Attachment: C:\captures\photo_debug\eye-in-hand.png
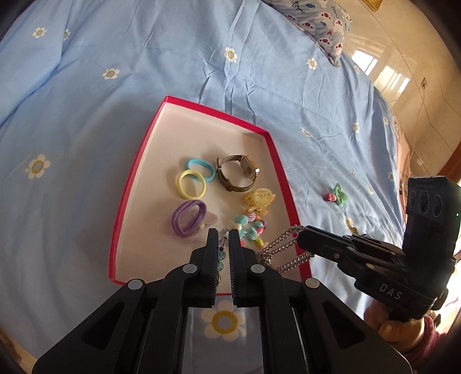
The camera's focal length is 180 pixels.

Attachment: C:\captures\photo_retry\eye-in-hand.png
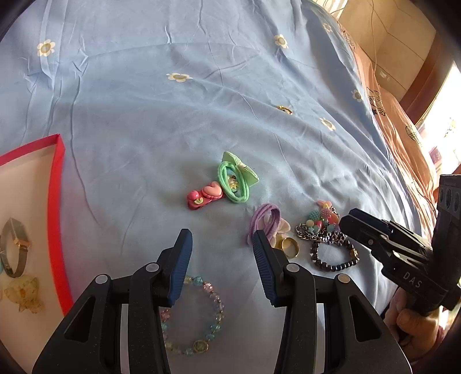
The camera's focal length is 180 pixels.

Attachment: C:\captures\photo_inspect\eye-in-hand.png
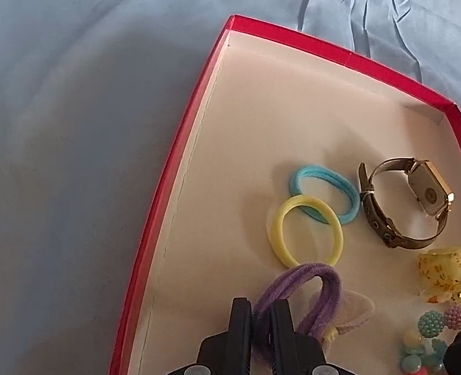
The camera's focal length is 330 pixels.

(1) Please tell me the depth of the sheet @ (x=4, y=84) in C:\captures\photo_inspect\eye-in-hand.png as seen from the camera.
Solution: Approximately 0.225 m.
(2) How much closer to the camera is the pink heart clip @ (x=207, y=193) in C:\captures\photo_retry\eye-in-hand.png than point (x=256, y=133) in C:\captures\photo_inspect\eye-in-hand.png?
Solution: 0.028 m.
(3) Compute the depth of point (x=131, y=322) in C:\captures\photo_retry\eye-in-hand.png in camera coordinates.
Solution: Approximately 0.043 m.
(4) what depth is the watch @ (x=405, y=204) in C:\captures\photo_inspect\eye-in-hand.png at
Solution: Approximately 0.190 m.
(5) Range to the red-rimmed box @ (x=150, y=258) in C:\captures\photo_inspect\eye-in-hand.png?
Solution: Approximately 0.119 m.
